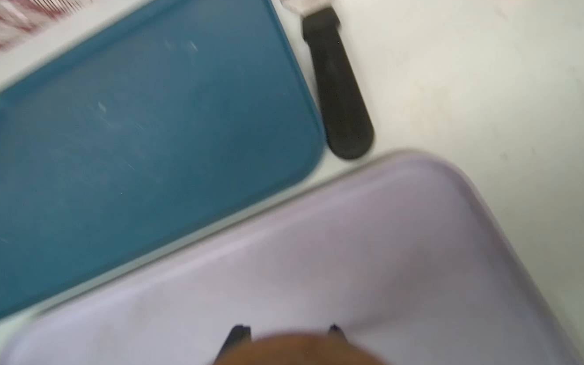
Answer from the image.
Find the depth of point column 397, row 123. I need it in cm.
~21.9 centimetres.
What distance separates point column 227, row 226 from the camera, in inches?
~9.0 inches.
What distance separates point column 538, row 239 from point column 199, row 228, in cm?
~22.1 centimetres.
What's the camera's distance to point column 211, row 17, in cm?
~30.1 centimetres.
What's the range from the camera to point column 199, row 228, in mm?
~231 millimetres.
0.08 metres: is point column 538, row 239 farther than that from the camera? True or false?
True.
